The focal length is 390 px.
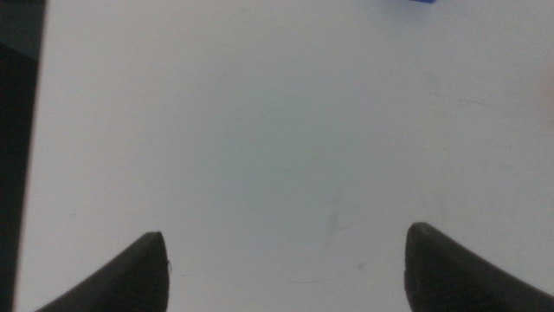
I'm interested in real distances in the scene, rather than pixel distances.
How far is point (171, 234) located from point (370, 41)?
0.797 ft

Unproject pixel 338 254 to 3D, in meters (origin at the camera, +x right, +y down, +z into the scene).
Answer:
(0.053, 0.085, 0.339)

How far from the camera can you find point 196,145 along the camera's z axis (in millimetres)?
341

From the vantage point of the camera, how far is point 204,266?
1.099 feet

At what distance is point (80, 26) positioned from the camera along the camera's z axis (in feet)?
1.129

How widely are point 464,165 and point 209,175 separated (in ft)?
0.733

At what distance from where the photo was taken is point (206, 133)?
342mm

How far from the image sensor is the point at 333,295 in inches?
13.28

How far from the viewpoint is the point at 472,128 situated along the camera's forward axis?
0.350 metres

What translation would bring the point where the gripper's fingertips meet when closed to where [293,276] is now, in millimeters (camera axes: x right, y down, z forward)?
(11, 72, 218)

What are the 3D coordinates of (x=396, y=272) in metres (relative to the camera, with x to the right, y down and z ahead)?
(0.103, 0.101, 0.340)

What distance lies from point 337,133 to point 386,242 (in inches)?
4.07

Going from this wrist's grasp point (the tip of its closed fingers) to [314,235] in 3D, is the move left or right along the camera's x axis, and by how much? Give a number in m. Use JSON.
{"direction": "right", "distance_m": 0.029}

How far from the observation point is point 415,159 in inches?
13.63

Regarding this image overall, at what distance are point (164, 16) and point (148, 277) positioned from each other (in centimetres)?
29.7

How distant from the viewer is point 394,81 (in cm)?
35.1

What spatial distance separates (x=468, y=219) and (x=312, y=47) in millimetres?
204

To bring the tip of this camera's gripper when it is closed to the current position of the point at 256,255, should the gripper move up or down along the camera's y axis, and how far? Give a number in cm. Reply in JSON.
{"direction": "down", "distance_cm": 5.4}

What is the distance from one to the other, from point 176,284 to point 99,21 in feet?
0.779

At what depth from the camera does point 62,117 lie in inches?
13.32

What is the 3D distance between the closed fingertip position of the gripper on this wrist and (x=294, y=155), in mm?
227

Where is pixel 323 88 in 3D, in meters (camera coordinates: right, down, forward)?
(0.042, -0.059, 0.348)
